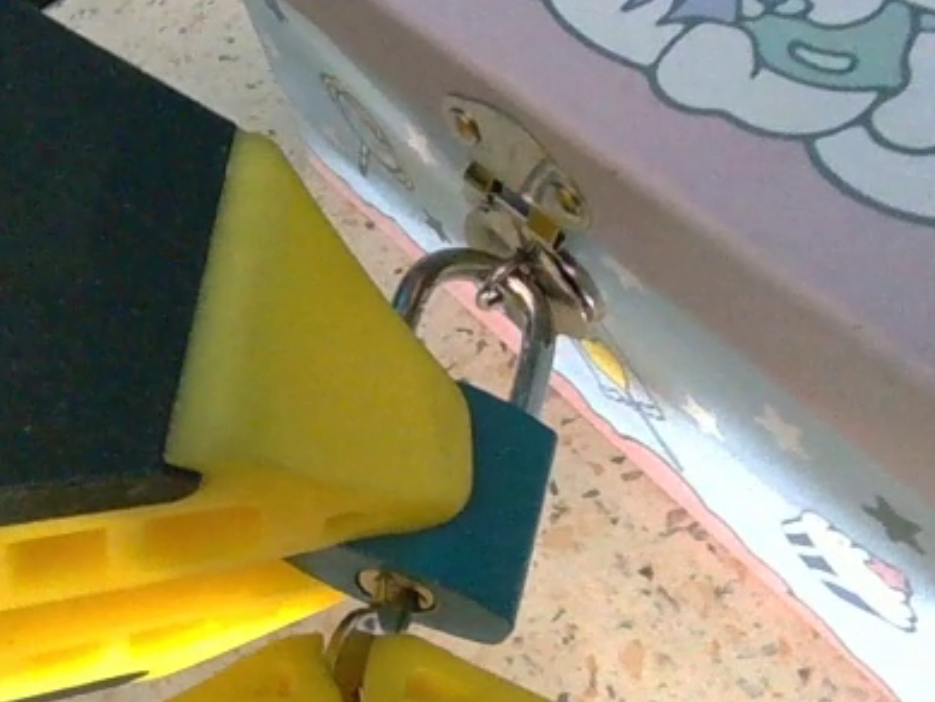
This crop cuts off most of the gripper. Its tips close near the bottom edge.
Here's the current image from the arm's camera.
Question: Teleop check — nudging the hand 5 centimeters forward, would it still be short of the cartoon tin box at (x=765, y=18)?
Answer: Nope.

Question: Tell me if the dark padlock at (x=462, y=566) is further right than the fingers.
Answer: Yep.

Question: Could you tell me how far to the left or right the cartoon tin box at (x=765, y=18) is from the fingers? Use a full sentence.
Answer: The lateral move that lines the hand up with the cartoon tin box at (x=765, y=18) is 3.9 centimeters right.

